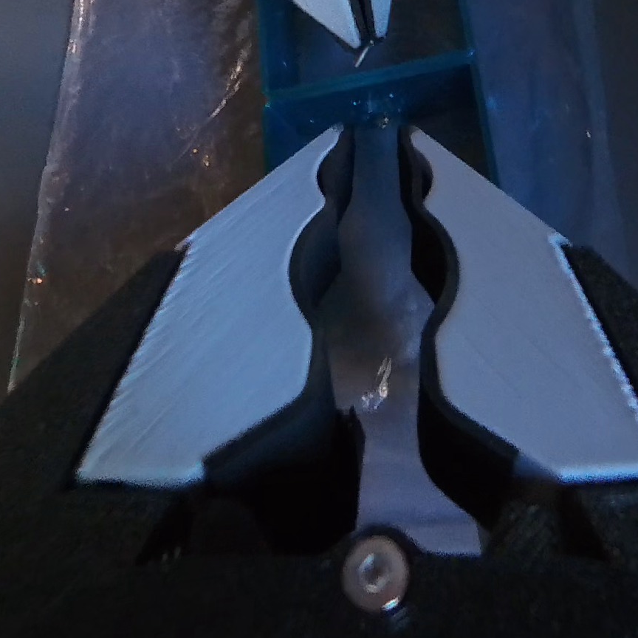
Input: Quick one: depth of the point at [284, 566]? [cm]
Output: ~5.9 centimetres.
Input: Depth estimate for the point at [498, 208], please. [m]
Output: ~0.099 metres.
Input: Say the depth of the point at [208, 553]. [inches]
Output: ~2.5 inches.
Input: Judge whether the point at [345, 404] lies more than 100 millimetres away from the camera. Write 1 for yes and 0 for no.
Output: 1
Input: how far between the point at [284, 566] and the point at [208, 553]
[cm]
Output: ~0.9 centimetres.
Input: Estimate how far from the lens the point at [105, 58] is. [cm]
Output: ~19.8 centimetres.
